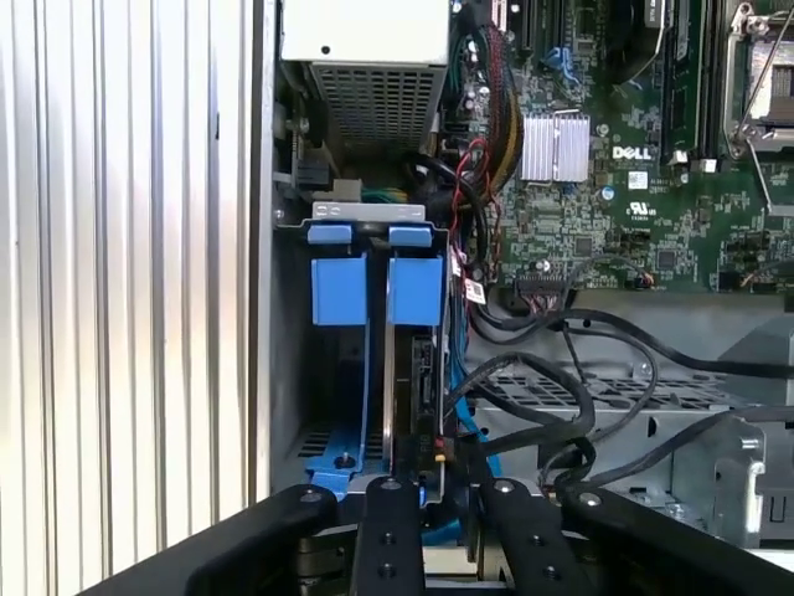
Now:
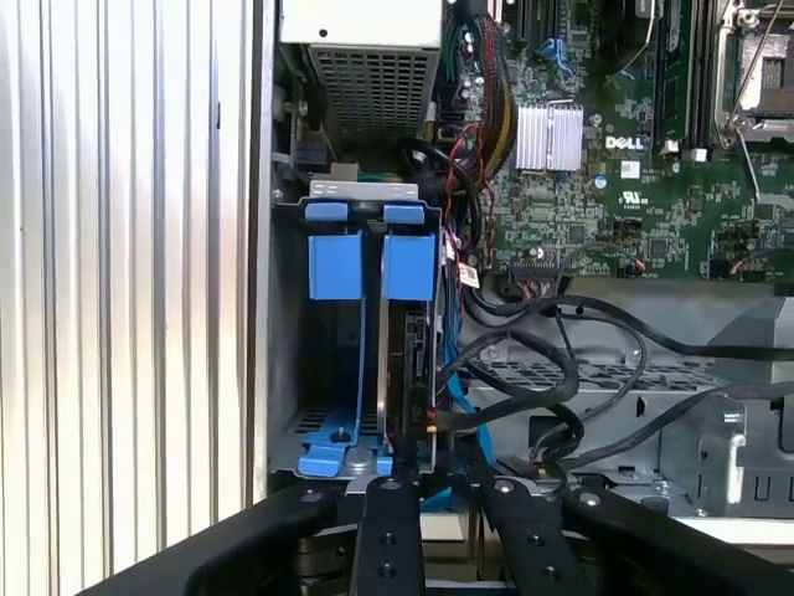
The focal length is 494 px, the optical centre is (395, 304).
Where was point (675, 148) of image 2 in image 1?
[684, 158]
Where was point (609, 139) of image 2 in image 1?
[616, 149]
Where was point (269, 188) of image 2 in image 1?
[271, 206]
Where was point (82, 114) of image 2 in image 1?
[78, 127]
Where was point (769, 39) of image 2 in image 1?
[780, 46]
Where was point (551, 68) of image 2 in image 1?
[557, 78]
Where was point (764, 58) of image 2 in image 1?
[774, 66]
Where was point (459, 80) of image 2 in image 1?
[463, 90]
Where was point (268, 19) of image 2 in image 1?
[268, 36]
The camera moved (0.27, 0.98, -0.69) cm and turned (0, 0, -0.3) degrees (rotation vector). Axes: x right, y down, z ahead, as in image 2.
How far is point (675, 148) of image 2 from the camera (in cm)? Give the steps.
In image 1: (684, 158)
Lens distortion: small
With the camera's turn undone = (684, 158) rotated by (0, 0, 0.3) degrees = (685, 160)
Parallax in y = 160 − 148 = 12 px
Pixels from centre = 160 − 304 = -144 px
Depth = (focal length × move down − pixels from centre × move ahead) / parallax = (494 × 0.98 − (-144) × (-0.69)) / 12 = (484.12 − 99.36) / 12 = 384.76 / 12 = 32.1 cm
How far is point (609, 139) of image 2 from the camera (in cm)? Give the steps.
In image 1: (616, 149)
Lens distortion: small
With the camera's turn undone = (616, 149) rotated by (0, 0, 0.3) degrees = (617, 150)
Parallax in y = 150 − 139 = 11 px
Pixels from centre = 150 − 304 = -154 px
Depth = (focal length × move down − pixels from centre × move ahead) / parallax = (494 × 0.98 − (-154) × (-0.69)) / 11 = (484.12 − 106.26) / 11 = 377.86 / 11 = 34.4 cm
